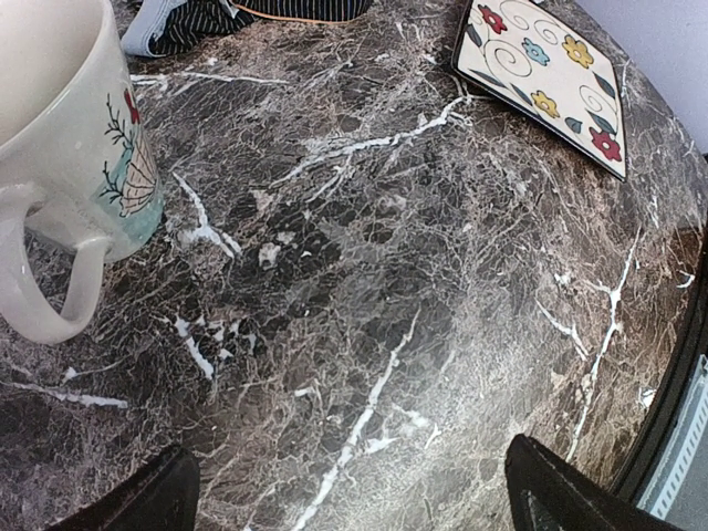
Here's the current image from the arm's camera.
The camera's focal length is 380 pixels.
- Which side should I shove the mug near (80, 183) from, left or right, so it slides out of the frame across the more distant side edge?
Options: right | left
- left
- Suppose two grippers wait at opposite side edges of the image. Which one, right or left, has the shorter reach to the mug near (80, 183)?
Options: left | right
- left
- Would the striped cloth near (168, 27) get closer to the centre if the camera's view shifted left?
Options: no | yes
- yes
